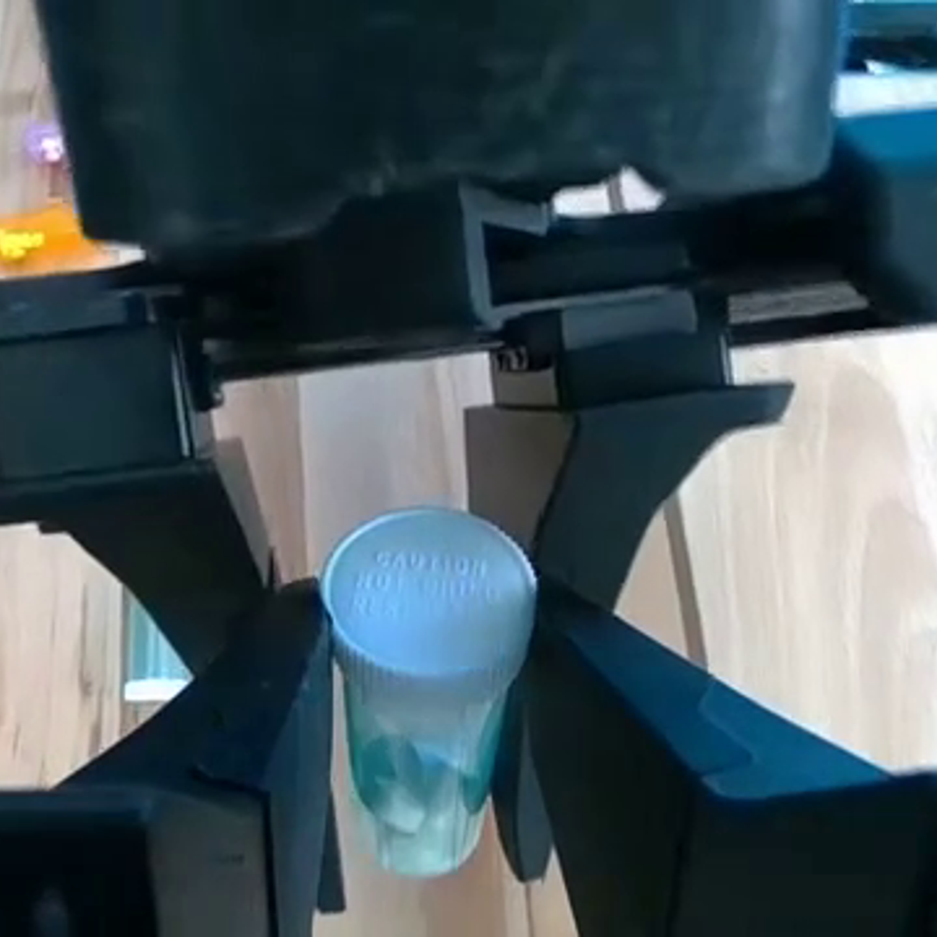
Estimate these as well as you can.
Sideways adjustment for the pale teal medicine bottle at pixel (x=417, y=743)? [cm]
Left: 0.2 cm
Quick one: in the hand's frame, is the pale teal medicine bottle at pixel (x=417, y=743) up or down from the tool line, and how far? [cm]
Down: 1.2 cm
